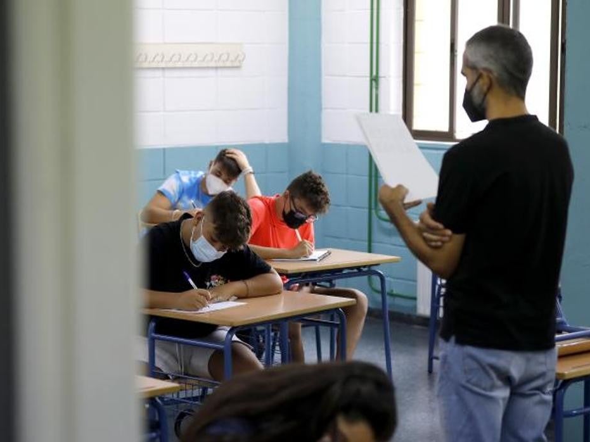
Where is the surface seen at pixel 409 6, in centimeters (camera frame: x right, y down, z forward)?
(71, -134, 751)

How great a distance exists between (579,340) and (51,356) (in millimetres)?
2950

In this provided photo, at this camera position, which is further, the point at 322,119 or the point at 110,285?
the point at 322,119

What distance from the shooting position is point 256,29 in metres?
7.81

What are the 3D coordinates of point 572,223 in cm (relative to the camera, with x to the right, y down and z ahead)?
(102, 1, 446)

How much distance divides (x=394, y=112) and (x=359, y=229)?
801 mm

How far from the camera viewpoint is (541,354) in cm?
275

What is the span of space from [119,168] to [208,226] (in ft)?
11.4

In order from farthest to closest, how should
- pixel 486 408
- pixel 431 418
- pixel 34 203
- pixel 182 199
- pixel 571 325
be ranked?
1. pixel 182 199
2. pixel 431 418
3. pixel 571 325
4. pixel 486 408
5. pixel 34 203

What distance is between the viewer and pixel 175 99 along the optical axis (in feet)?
24.2

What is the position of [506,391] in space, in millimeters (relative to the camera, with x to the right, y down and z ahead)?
(475, 385, 2724)

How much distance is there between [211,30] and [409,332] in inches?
87.7

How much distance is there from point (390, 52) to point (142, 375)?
12.8ft

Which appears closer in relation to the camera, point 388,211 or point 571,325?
point 388,211

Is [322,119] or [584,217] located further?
[322,119]

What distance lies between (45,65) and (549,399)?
6.99 feet

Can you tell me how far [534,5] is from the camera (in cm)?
682

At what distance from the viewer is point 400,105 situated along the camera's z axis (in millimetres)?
7602

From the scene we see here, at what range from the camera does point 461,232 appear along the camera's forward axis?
2695 mm

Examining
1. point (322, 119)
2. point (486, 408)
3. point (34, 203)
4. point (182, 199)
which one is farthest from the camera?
point (322, 119)

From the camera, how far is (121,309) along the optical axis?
983 millimetres

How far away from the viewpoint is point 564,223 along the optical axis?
2745 mm

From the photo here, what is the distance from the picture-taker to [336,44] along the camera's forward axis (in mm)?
7823
